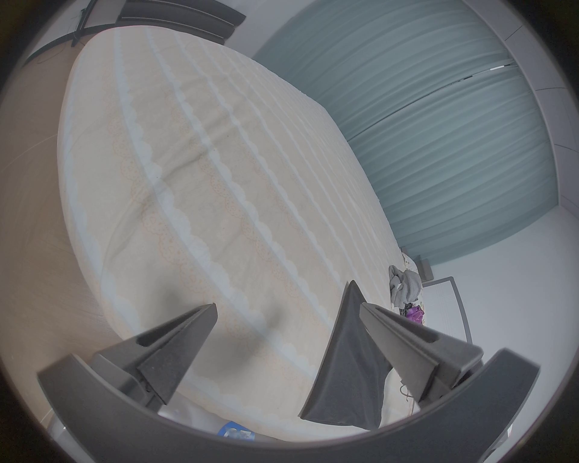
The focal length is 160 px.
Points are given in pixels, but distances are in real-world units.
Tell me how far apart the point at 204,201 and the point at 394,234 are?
1.88 meters

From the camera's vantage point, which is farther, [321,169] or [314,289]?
[321,169]

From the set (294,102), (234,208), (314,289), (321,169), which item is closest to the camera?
(234,208)

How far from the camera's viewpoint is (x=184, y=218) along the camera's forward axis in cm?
11.9

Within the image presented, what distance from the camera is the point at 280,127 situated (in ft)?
1.02

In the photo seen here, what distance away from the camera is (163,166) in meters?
0.12

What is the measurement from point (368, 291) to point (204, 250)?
1.275 feet

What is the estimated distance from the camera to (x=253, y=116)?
9.84 inches

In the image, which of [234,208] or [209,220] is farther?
[234,208]

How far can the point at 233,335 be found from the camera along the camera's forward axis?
11.4cm

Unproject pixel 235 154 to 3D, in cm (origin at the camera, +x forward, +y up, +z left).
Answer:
(18.7, 10.1, 7.0)

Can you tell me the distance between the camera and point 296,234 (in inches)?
8.75

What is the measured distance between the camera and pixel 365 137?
125.7cm

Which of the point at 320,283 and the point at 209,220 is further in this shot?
the point at 320,283

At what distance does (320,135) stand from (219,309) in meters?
0.63

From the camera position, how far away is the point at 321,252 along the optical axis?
0.26m

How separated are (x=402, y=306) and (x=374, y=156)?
135.1 centimetres

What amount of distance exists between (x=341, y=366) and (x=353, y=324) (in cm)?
7.8

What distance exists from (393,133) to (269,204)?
1.59 m

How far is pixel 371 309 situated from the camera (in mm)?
76

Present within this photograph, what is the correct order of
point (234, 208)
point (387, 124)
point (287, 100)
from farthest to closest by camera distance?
point (387, 124) → point (287, 100) → point (234, 208)

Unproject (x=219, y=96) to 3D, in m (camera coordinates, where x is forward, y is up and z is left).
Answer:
(0.199, 0.227, 0.117)

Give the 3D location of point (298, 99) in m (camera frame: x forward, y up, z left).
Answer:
(0.568, 0.586, -0.041)
